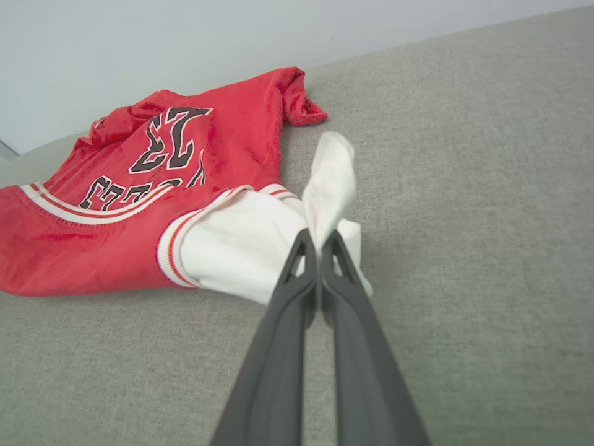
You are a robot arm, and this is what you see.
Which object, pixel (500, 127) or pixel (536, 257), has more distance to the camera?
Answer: pixel (500, 127)
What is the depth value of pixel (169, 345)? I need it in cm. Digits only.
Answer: 17.4
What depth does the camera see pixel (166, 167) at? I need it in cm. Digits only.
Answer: 26.8
